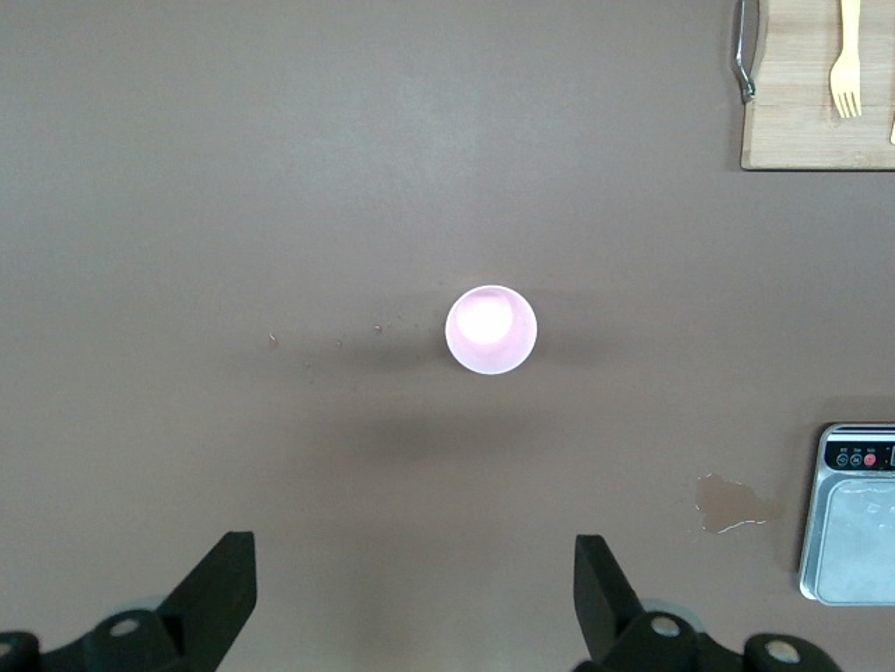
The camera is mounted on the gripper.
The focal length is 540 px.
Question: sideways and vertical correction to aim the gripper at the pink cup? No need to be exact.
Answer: right: 49 mm and up: 41 mm

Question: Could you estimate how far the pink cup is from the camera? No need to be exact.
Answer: 521 mm

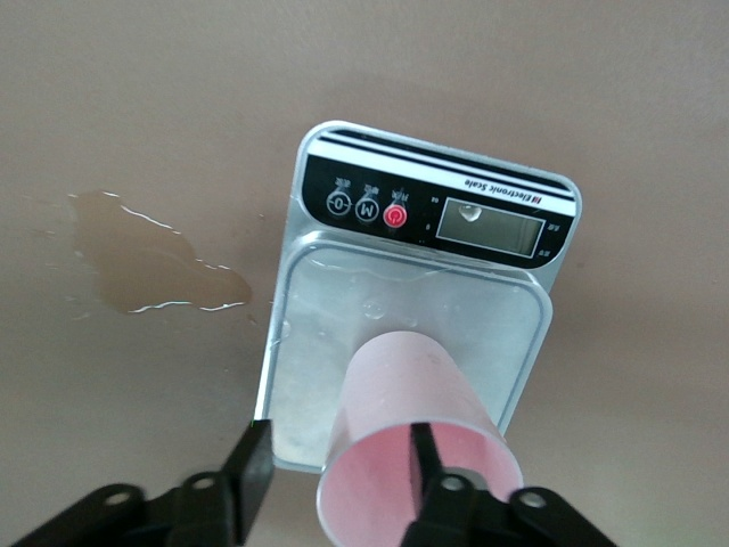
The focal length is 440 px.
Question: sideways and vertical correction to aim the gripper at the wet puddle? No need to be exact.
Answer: left: 115 mm and up: 63 mm

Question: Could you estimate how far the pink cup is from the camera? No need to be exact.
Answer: 210 mm

